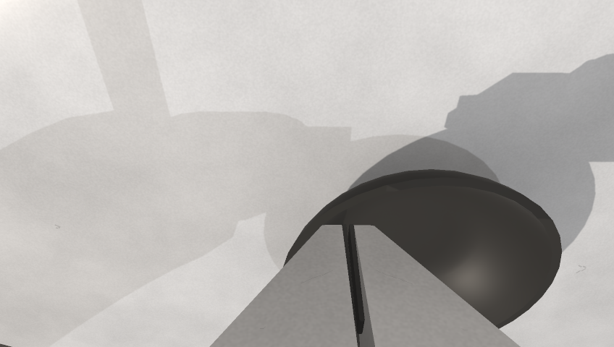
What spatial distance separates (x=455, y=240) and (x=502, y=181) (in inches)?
1.20

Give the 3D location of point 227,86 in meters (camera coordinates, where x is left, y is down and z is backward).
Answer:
(0.025, -0.027, -0.126)

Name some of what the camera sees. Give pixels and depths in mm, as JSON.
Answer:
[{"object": "bowl", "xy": [457, 235], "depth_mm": 162}]

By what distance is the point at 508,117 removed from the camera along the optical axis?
0.437 feet

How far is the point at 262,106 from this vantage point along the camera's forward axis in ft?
0.429

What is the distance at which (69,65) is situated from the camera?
0.401 ft

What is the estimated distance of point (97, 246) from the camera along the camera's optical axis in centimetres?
17.2

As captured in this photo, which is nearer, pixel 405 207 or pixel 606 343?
pixel 405 207

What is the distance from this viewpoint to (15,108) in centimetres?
13.1

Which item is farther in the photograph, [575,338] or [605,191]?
[575,338]

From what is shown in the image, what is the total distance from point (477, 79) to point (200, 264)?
13.4 cm

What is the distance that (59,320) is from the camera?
0.679 ft

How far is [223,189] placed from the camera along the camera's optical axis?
15.3 cm

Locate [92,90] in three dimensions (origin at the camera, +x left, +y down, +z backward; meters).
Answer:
(0.068, -0.026, -0.127)

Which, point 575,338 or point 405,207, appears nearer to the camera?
point 405,207

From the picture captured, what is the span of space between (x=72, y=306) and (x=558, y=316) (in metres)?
0.243

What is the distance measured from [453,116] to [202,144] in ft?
0.281

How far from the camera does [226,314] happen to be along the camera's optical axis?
8.00 inches
